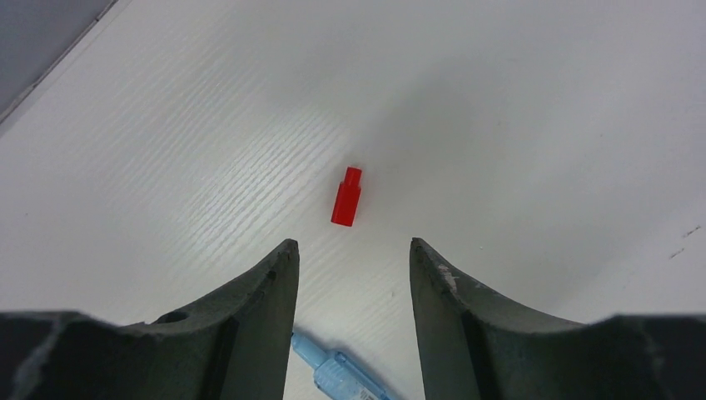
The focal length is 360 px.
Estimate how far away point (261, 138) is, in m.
0.21
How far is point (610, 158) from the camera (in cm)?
21.6
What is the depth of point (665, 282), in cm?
22.9
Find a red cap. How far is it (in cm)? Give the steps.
Location: (349, 187)
Edges: (341, 224), (355, 168)
Size in pixels = sqrt((355 - 341)**2 + (224 - 168)**2) = 58 px
Physical size ~ 3.4 cm
Depth = focal length * physical size / size in pixels = 360 * 3.4 / 58 = 21.1 cm
